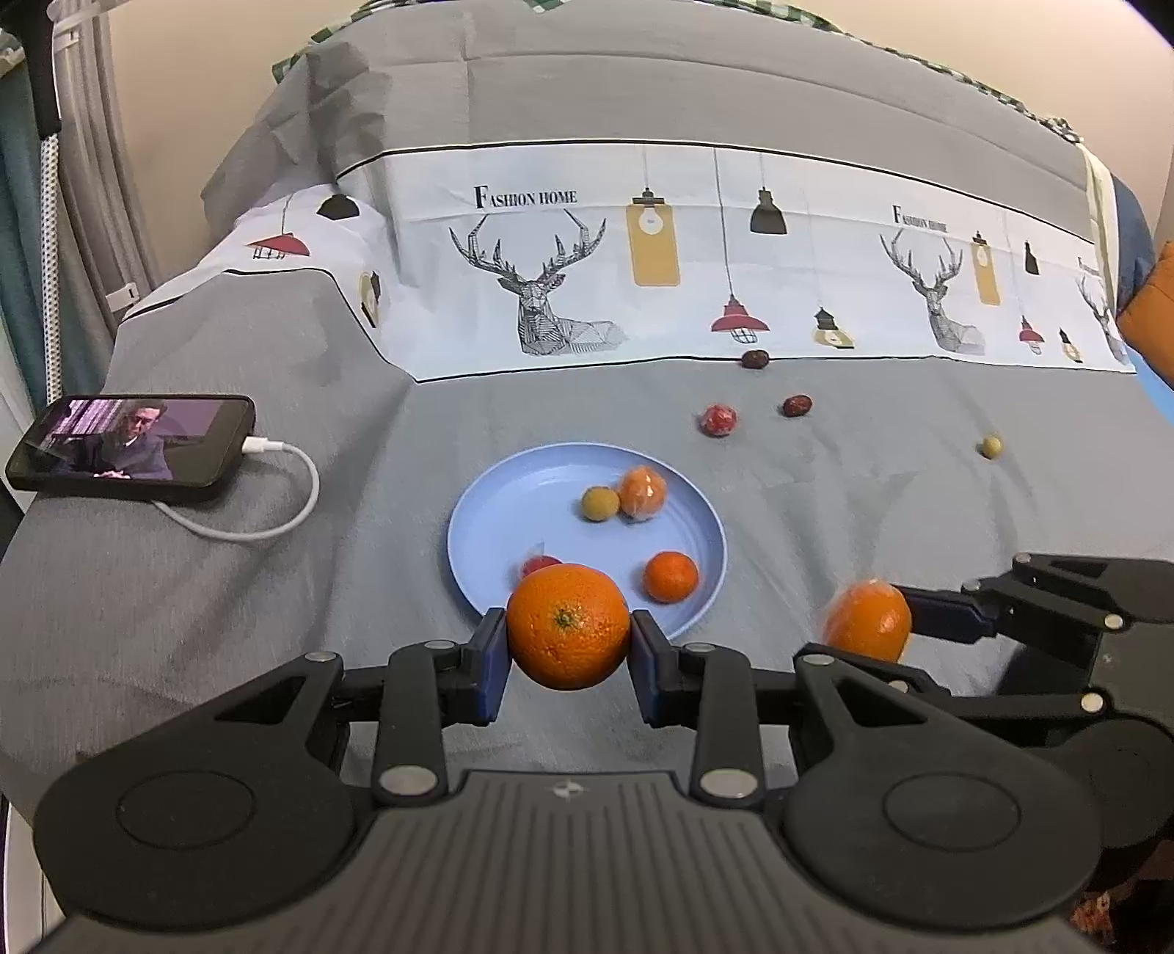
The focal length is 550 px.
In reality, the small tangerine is 3.8 cm wide.
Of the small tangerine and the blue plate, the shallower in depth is the small tangerine.
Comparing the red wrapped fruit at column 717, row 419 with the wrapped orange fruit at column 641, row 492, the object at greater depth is the red wrapped fruit.
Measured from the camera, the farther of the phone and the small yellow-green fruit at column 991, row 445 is the small yellow-green fruit.
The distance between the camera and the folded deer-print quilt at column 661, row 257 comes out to 63.4 cm.
